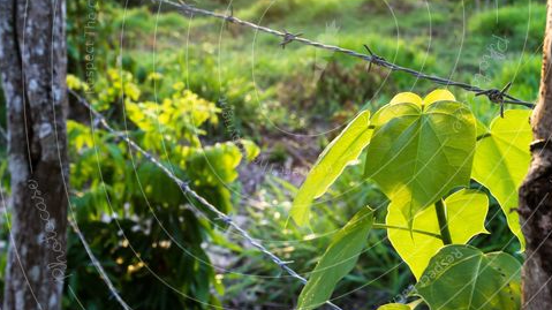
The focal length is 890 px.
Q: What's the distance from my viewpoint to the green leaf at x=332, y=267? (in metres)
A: 0.803 metres
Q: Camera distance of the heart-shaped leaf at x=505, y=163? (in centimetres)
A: 85.3 centimetres
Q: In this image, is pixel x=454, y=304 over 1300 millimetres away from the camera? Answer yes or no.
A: No
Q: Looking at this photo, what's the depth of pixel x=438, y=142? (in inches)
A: 30.8 inches
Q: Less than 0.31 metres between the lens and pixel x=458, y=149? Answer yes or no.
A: No
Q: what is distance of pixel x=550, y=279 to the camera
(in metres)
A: 0.732 metres
